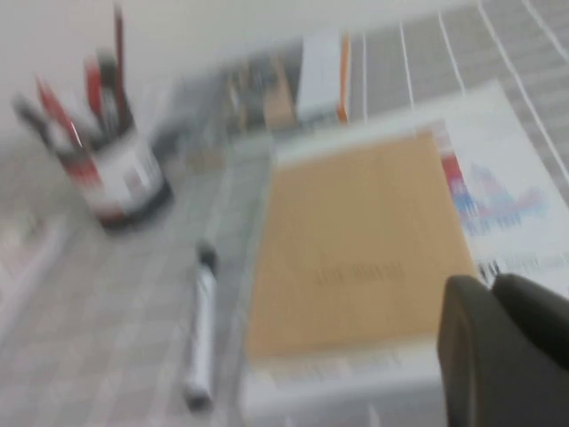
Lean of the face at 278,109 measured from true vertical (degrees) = 88
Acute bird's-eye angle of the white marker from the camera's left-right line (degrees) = 86
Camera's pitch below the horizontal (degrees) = 34
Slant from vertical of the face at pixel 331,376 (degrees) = 81
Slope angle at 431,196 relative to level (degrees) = 6
